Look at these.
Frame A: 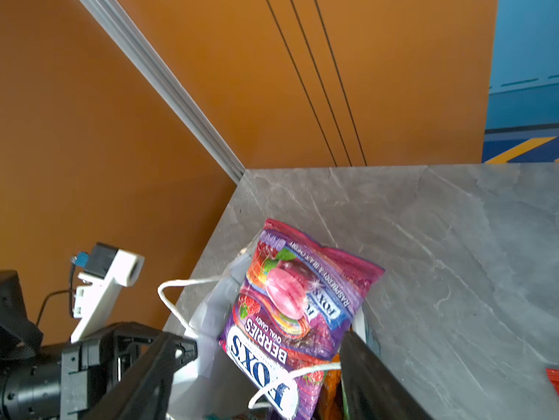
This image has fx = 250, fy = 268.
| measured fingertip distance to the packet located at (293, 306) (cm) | 13.5 |
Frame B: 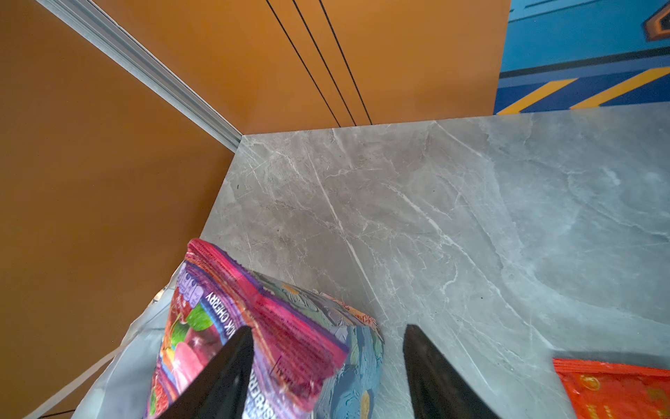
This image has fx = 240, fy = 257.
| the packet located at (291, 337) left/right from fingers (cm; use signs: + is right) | -1.7 |
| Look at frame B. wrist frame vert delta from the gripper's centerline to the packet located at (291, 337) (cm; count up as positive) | -2.2 |
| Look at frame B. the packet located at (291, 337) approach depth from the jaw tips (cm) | 1.5 |
